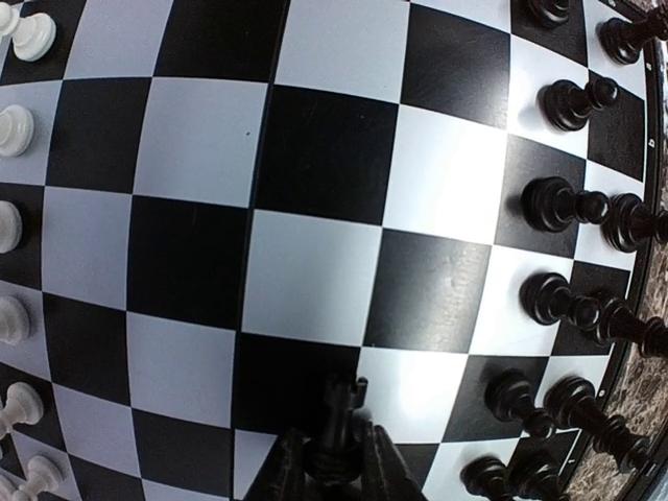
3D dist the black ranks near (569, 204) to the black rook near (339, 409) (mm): 79
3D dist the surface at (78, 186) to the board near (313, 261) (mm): 68
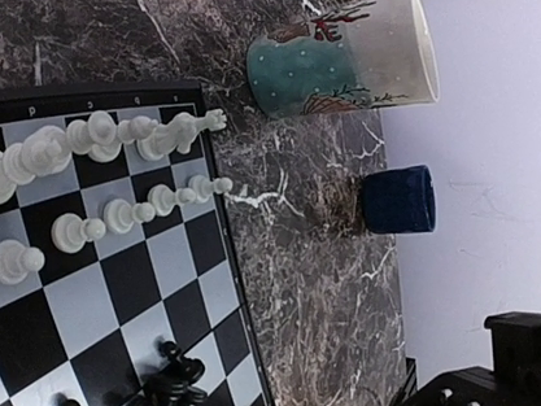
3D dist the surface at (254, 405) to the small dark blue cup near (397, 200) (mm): 351
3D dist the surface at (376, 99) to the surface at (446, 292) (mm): 554
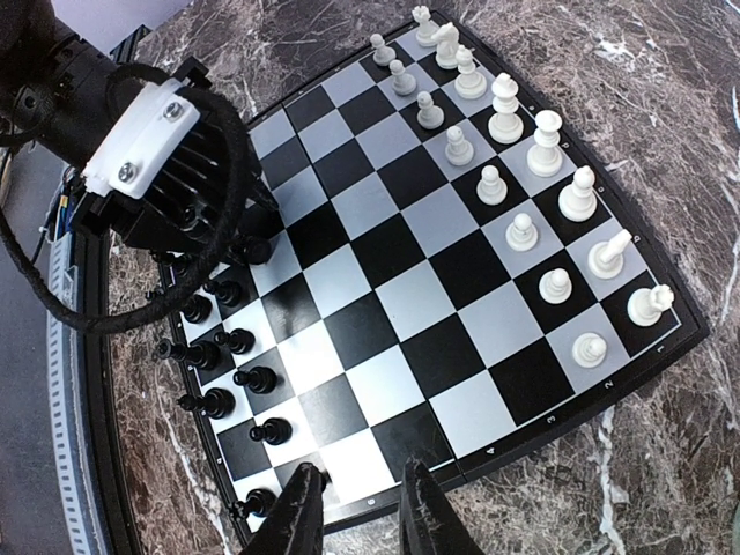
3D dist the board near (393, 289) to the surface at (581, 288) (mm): 95
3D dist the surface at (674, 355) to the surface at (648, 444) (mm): 47
